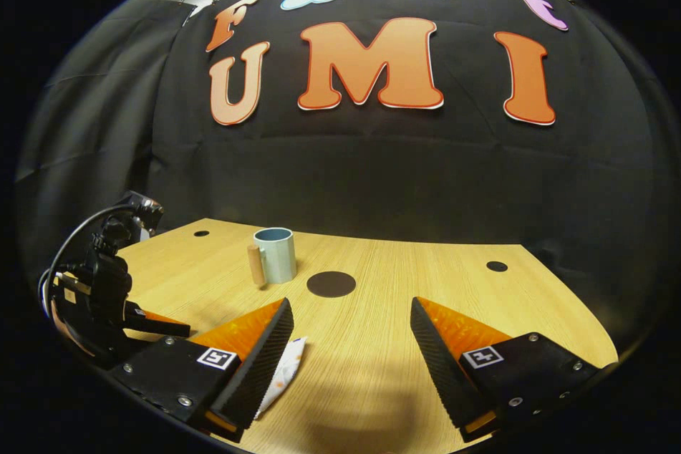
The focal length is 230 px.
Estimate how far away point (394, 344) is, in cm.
24.7
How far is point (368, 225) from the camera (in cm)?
60.6
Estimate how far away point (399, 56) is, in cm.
40.9
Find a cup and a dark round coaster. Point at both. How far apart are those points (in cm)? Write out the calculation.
Cup: at (276, 253), depth ≈ 38.1 cm
Dark round coaster: at (329, 284), depth ≈ 40.2 cm
Offset in the image plane ≈ 11.6 cm
Depth offset = 40.2 − 38.1 = 2.1 cm
Distance = √(offset in the image plane² + depth offset²) = √(11.6² + 2.1²) = 11.8 cm
